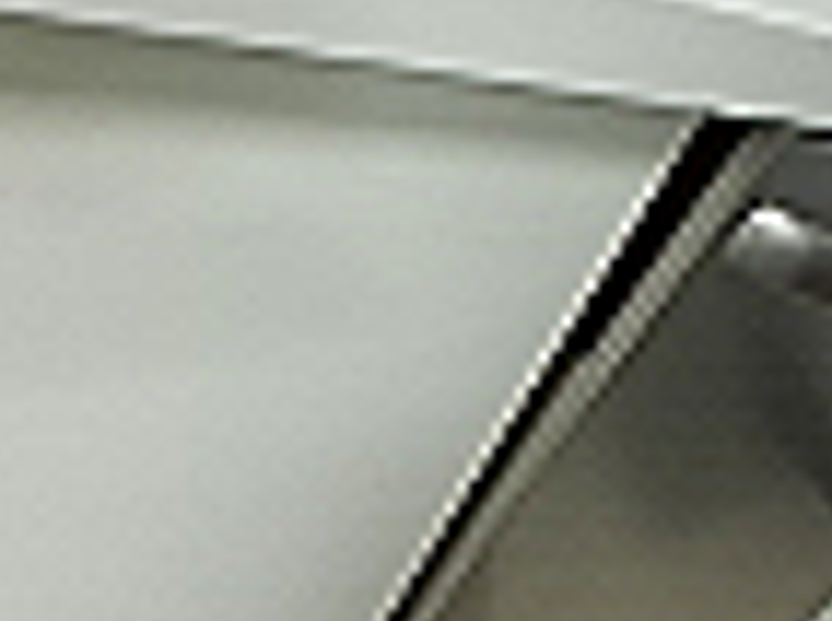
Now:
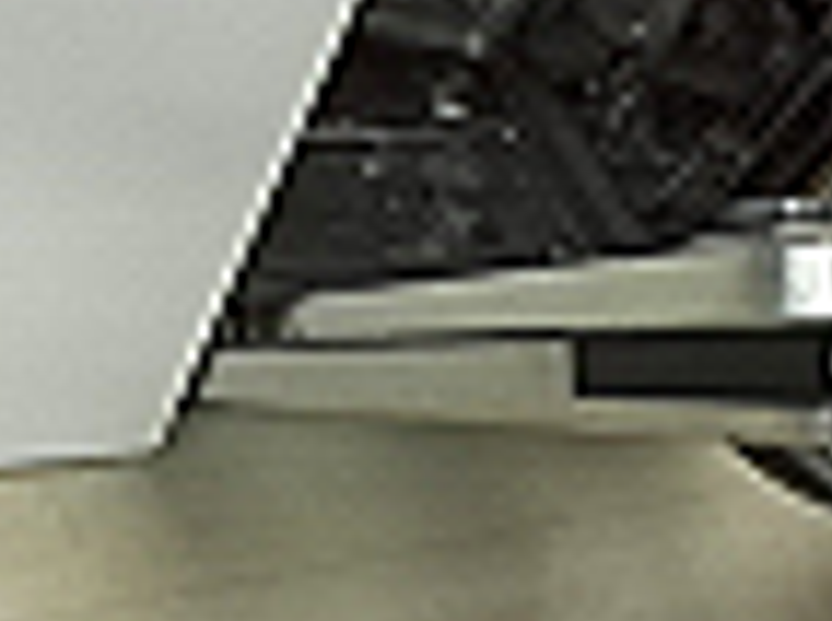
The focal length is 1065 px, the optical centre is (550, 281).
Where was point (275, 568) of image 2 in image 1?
out of view
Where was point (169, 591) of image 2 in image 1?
out of view
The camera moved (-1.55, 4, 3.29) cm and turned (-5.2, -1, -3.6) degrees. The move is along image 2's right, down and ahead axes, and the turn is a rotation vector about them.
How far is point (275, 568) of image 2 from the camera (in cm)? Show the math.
In image 1: out of view, so can't triangulate
Depth ~ 103.7 cm
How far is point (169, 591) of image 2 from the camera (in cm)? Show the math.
In image 1: out of view, so can't triangulate
Depth ~ 97.1 cm
